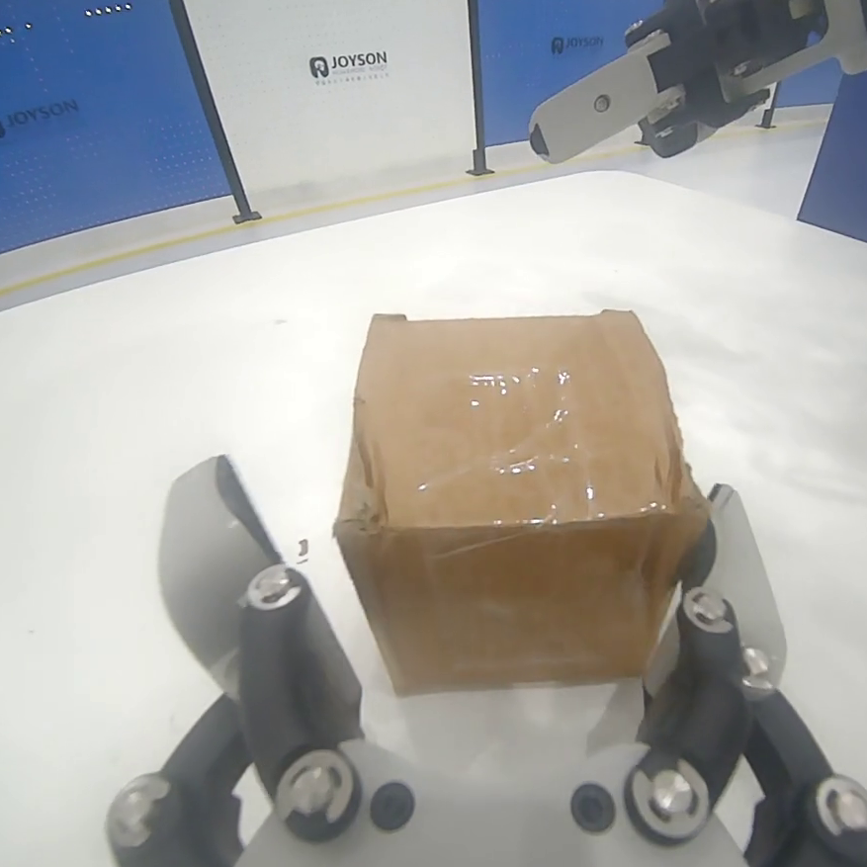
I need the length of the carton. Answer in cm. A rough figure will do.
11 centimetres
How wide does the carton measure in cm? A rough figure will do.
7 centimetres
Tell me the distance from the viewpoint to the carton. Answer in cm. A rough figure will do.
10 centimetres
